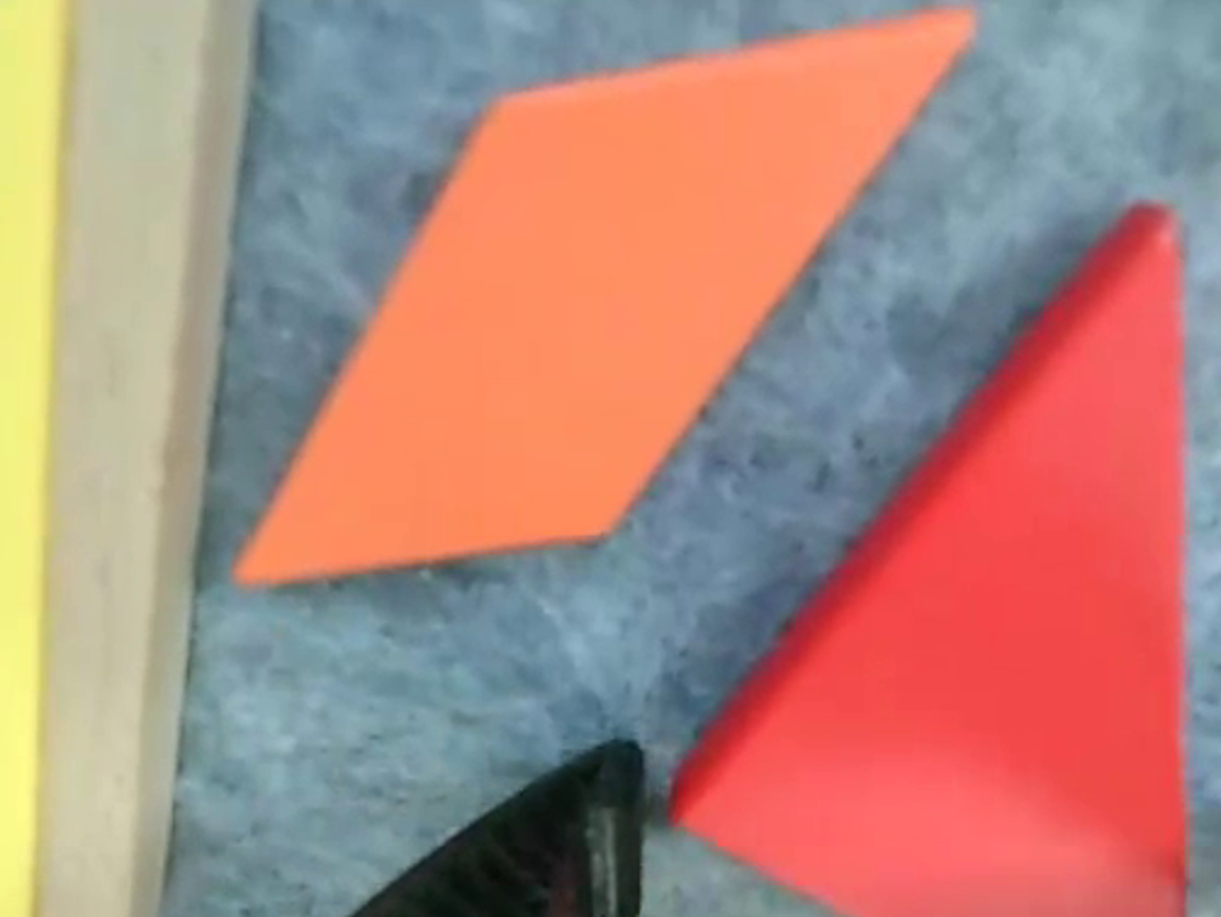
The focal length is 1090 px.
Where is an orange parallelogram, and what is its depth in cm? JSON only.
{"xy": [626, 220], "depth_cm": 8.1}
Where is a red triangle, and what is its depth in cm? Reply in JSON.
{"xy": [947, 757], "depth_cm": 10.2}
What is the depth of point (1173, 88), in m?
0.084
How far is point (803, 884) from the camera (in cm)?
11.0
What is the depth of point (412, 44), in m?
0.085
